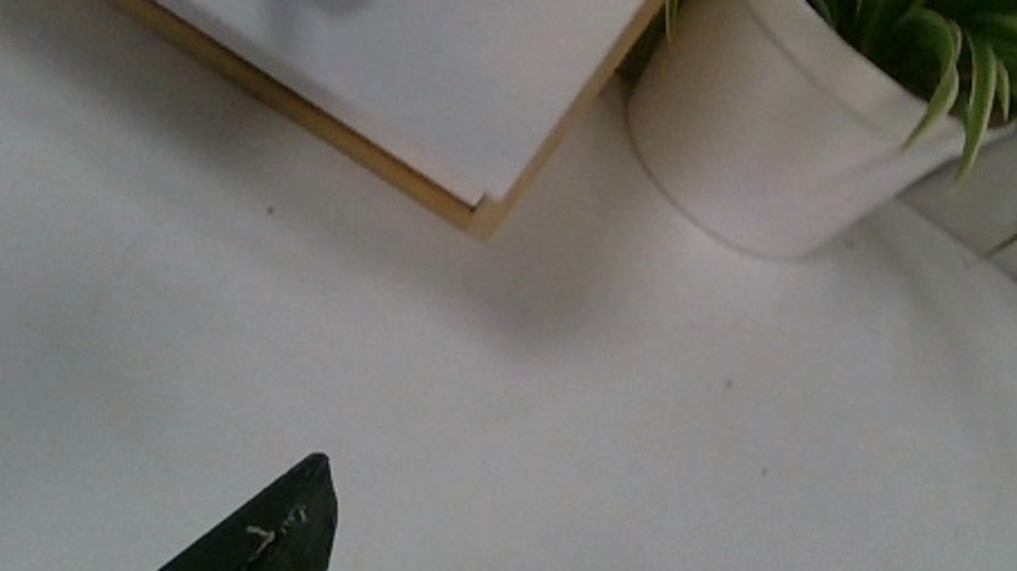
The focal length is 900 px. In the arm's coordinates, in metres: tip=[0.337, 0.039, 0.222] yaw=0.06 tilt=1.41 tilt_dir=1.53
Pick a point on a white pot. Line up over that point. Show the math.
White pot: pixel (781, 111)
Spot straight below the gripper: below the image
Gap right in the image ≈ 0.126 m
Gap up in the image ≈ 0.303 m
Image right, in the arm's axes = (cos(yaw), sin(yaw)) = (cos(0.06), sin(0.06)) = (0.998, 0.060)
Image up, in the arm's axes = (-sin(yaw), cos(yaw)) = (-0.060, 0.998)
Move = gap right × image right + gap up × image up = 0.126 × (0.998, 0.060) + 0.303 × (-0.060, 0.998) = (0.108, 0.310) m
Target = tip + move = (0.337, 0.039) + (0.108, 0.310) = (0.445, 0.349) m
Length of the move = √(0.108² + 0.310²) = 0.328 m
Lined up to begin with (within 0.02 m)? 0.328 ≥ 0.02, so no
